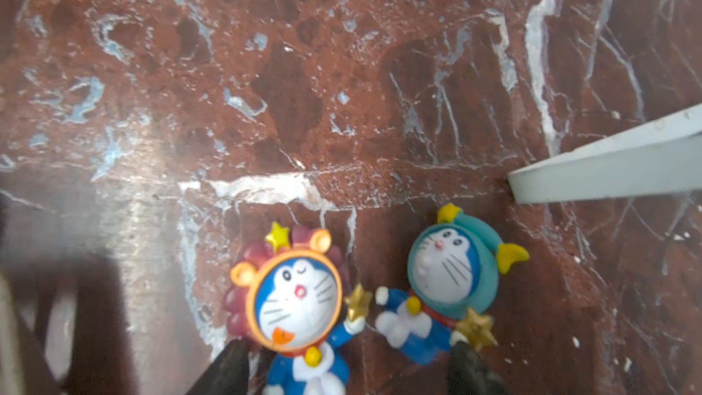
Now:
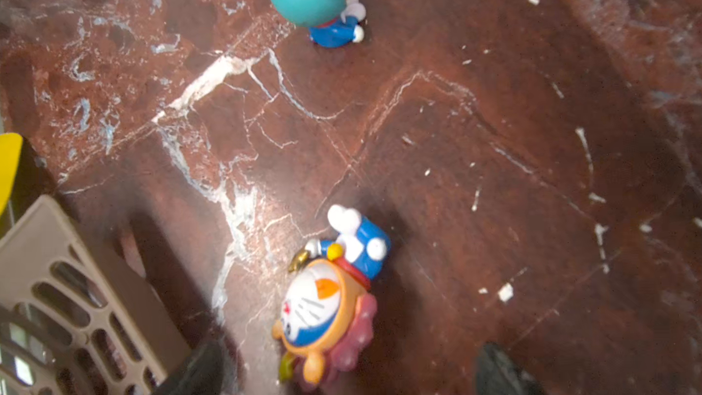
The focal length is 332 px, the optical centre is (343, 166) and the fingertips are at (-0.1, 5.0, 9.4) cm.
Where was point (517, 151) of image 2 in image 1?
out of view
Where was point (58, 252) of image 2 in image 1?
out of view
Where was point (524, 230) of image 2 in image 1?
out of view
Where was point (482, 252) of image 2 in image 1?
out of view
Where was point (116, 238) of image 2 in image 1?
[46, 297]
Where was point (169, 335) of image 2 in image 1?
out of view
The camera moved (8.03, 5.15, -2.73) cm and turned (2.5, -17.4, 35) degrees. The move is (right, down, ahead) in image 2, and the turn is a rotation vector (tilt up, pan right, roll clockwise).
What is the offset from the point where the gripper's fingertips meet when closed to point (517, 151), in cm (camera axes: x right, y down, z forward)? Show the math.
Same point in image 1: out of view, so can't triangulate
Depth ~ 11.4 cm
Right of the camera = (x - centre x) * depth / focal length = (517 - 343) * 11.4 / 332 = 6.0 cm
Down from the camera = (y - centre y) * depth / focal length = (151 - 166) * 11.4 / 332 = -0.5 cm
From the fingertips = (right, down, depth) - fingertips = (6.0, -0.5, 11.4) - (-0.1, 5.0, 9.4) = (6.1, -5.5, 2.0) cm
If I closed now, would that point be between the fingertips? no
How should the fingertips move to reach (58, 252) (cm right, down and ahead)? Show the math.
Same point in image 1: out of view, so can't triangulate
Depth ~ 12.6 cm
Right of the camera ~ -10.9 cm
Down from the camera ~ 3.1 cm
From the fingertips = (right, down, depth) - fingertips = (-10.9, 3.1, 12.6) - (-0.1, 5.0, 9.4) = (-10.8, -1.9, 3.2) cm
If I closed now, would that point be between the fingertips? no
